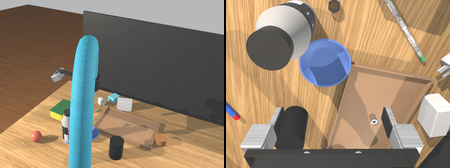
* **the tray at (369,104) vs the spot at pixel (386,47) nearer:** The spot at pixel (386,47).
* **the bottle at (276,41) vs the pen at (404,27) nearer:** The bottle.
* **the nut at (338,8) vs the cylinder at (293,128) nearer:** The nut.
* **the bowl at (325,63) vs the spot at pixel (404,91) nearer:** The bowl at (325,63).
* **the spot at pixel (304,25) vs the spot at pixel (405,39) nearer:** The spot at pixel (304,25).
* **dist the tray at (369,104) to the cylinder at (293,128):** 15.6 cm.
